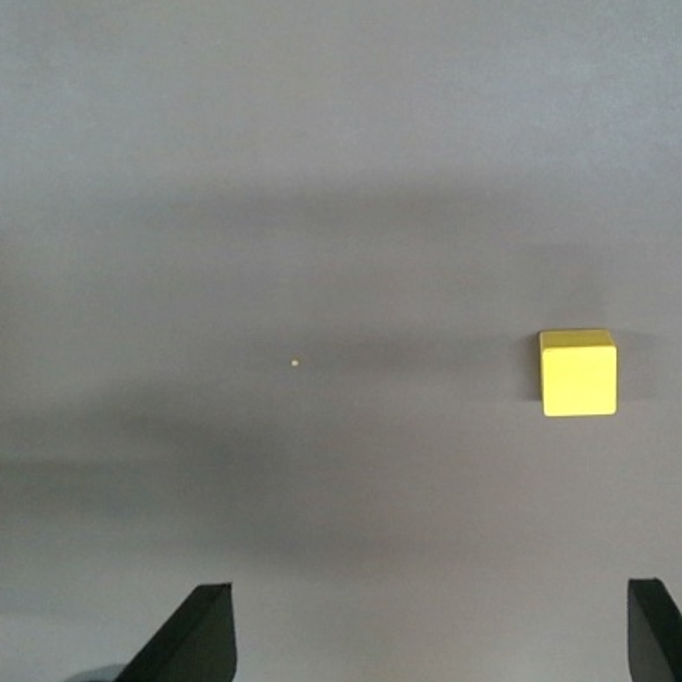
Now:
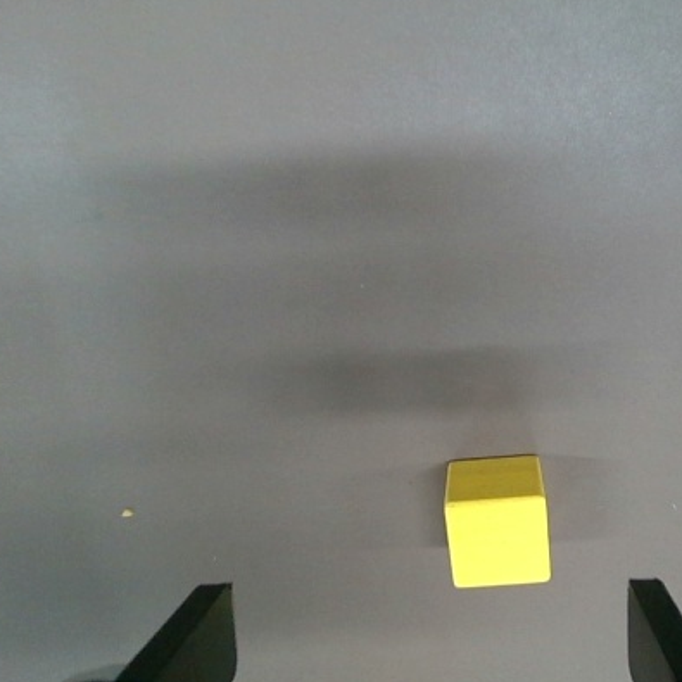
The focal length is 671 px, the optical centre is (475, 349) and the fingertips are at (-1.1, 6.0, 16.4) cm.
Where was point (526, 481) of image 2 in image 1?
[600, 339]
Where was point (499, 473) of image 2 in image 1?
[579, 336]
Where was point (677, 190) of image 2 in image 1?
out of view
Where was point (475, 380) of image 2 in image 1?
[559, 268]
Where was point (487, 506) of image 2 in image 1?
[572, 351]
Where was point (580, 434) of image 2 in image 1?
[641, 314]
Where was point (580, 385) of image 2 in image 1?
[643, 276]
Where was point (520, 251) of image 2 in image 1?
[598, 172]
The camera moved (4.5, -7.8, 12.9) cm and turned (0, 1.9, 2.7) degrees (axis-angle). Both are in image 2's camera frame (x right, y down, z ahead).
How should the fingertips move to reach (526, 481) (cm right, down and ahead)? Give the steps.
In image 1: (600, 339)
Lens distortion: small
With the camera's turn undone = (600, 339) rotated by (0, -1.9, -2.7) degrees = (577, 334)
Parallax in y = 334 − 481 = -147 px
Pixels from centre = 334 − 349 = -15 px
Depth = (focal length × move down − pixels from centre × move ahead) / parallax = (671 × (-7.8) − (-15) × 12.9) / (-147) = (-5233.8 − (-193.5)) / (-147) = -5040.3 / (-147) = 34.3 cm
Right of the camera = (x − centre x) × depth / focal length = (526 − 475) × 34.3 / 671 = 2.6 cm
Down from the camera = (y − centre y) × depth / focal length = (481 − 349) × 34.3 / 671 = 6.7 cm
From the fingertips = (right, down, depth) − fingertips = (2.6, 6.7, 34.3) − (-1.1, 6.0, 16.4) = (3.7, 0.7, 17.9) cm
Between the fingers? no
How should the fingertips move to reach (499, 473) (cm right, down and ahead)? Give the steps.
In image 1: (579, 336)
Lens distortion: small
With the camera's turn undone = (579, 336) rotated by (0, -1.9, -2.7) degrees = (556, 332)
Parallax in y = 332 − 473 = -141 px
Pixels from centre = 332 − 349 = -17 px
Depth = (focal length × move down − pixels from centre × move ahead) / parallax = (671 × (-7.8) − (-17) × 12.9) / (-141) = (-5233.8 − (-219.3)) / (-141) = -5014.5 / (-141) = 35.6 cm
Right of the camera = (x − centre x) × depth / focal length = (499 − 475) × 35.6 / 671 = 1.3 cm
Down from the camera = (y − centre y) × depth / focal length = (473 − 349) × 35.6 / 671 = 6.6 cm
From the fingertips = (right, down, depth) − fingertips = (1.3, 6.6, 35.6) − (-1.1, 6.0, 16.4) = (2.4, 0.6, 19.2) cm
Between the fingers? no
